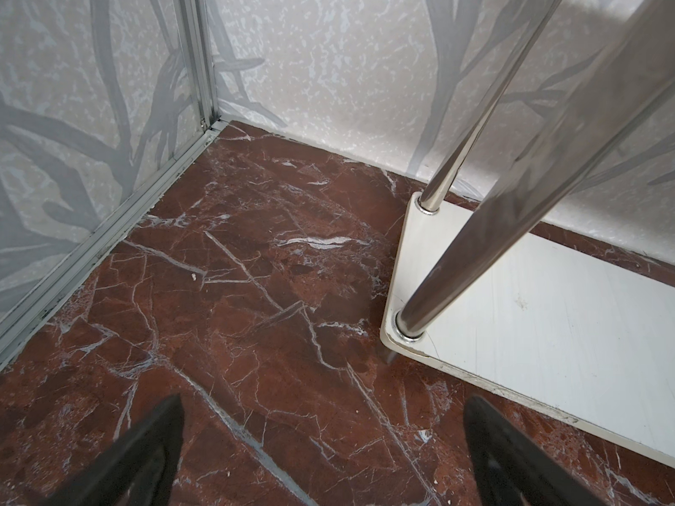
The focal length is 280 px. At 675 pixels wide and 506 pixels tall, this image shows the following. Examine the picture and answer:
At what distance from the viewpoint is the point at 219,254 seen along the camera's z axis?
1.105ft

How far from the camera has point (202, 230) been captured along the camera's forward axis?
0.351 m

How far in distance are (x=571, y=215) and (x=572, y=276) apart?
246 millimetres

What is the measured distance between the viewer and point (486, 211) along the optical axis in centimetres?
15.5

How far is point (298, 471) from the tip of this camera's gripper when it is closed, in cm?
18.7

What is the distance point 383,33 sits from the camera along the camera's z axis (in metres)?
0.395

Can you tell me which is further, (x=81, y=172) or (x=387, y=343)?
(x=81, y=172)

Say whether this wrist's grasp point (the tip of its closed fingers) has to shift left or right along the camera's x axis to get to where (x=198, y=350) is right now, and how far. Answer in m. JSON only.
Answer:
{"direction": "left", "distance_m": 0.131}

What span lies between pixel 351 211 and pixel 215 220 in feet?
0.623

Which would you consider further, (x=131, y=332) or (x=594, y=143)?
(x=131, y=332)

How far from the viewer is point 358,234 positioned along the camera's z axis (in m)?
0.399

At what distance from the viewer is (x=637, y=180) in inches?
17.96

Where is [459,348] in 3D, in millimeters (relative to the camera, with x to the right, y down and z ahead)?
(106, 78, 255)

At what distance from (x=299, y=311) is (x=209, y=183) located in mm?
226

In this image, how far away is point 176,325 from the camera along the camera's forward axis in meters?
0.281

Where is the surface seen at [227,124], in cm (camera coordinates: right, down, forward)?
(-19.2, -20.7, 48.2)

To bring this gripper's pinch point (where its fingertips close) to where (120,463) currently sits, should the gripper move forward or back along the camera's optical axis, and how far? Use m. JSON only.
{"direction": "back", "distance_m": 0.029}

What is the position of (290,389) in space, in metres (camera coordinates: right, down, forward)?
(-0.046, 0.122, 0.269)

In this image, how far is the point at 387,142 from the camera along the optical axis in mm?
502

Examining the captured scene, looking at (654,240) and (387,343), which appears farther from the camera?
(654,240)

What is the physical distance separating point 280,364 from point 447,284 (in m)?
0.179

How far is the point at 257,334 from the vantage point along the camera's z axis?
292 millimetres

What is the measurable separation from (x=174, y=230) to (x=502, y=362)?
0.375m

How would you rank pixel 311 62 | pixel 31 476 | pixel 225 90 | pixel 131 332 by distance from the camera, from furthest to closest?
pixel 225 90 > pixel 311 62 > pixel 131 332 > pixel 31 476

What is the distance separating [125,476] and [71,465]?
0.230 metres

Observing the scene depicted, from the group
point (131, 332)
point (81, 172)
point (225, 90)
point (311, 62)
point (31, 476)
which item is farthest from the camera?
point (225, 90)

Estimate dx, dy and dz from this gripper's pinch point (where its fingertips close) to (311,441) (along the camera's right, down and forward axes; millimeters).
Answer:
(-19, 104, 155)
